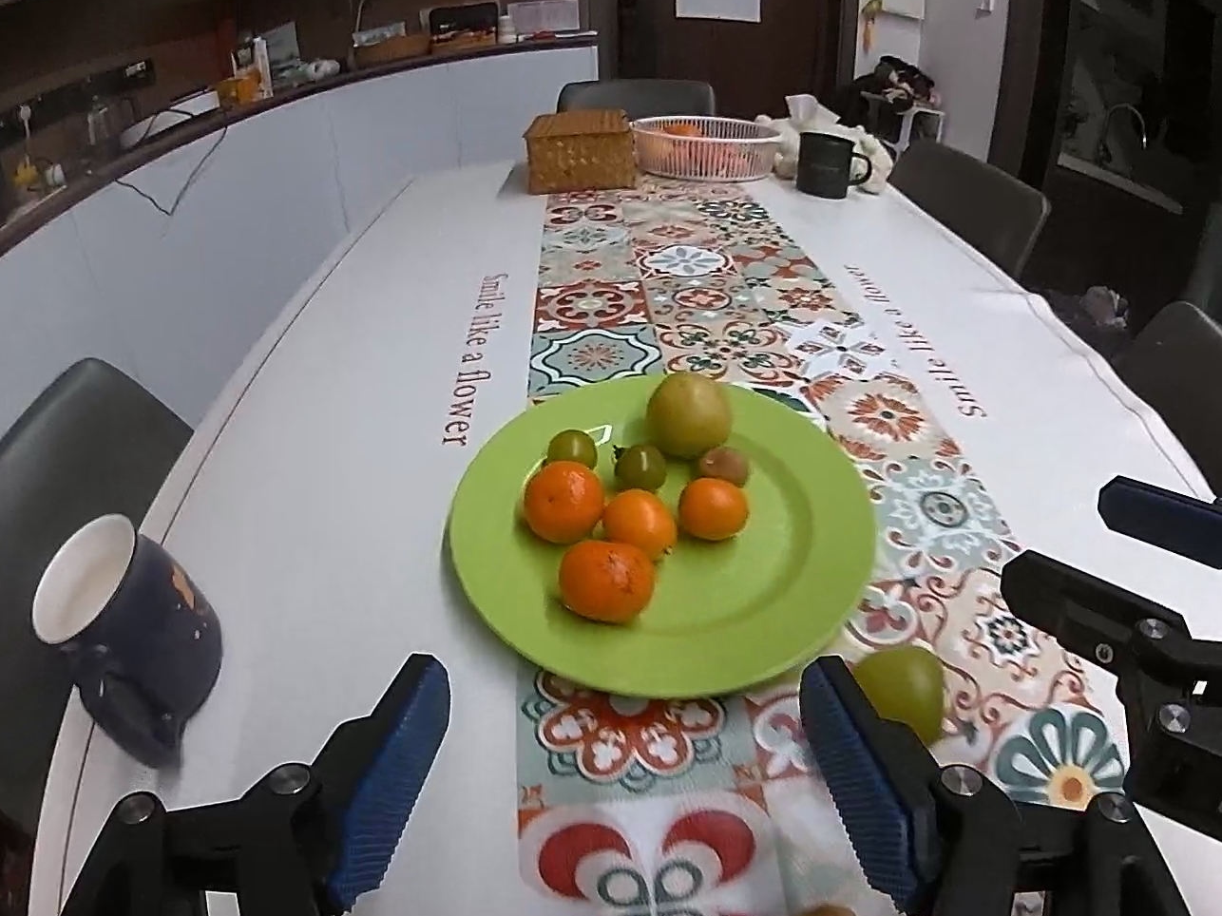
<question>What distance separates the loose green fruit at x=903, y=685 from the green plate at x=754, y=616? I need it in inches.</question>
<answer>Somewhere around 3.2 in.</answer>
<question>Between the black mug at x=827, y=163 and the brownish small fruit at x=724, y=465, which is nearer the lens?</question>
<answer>The brownish small fruit is closest.</answer>
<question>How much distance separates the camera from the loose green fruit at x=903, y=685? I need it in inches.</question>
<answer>Its depth is about 7.6 in.</answer>
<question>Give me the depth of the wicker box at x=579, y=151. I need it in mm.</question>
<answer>Estimated at 715 mm.</answer>
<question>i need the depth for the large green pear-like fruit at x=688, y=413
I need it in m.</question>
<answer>Roughly 0.310 m from the viewpoint.</answer>
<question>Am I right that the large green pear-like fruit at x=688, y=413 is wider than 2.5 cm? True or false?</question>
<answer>True</answer>
